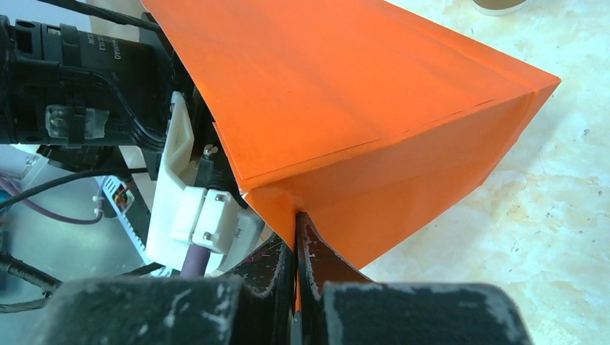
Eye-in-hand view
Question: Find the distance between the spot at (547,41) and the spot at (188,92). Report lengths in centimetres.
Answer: I get 35.7 cm.

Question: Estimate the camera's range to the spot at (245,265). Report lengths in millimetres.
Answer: Roughly 84 mm from the viewpoint.

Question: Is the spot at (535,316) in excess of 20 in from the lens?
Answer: No

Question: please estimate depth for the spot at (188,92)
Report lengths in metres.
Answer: Approximately 0.151 m.

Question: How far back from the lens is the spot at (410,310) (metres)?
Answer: Around 0.032 m.

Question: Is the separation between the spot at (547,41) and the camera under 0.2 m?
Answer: No

